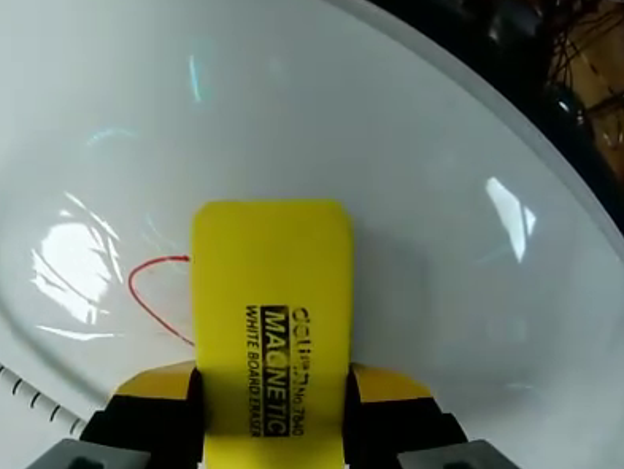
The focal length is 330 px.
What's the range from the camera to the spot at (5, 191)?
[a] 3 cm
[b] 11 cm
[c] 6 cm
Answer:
b
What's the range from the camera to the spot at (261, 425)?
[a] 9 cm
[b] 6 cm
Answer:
a
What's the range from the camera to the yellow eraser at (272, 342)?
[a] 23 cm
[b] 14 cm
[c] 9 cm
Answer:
c
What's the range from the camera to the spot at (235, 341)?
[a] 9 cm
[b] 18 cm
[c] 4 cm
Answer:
a
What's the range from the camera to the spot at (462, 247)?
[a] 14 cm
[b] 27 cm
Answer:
a
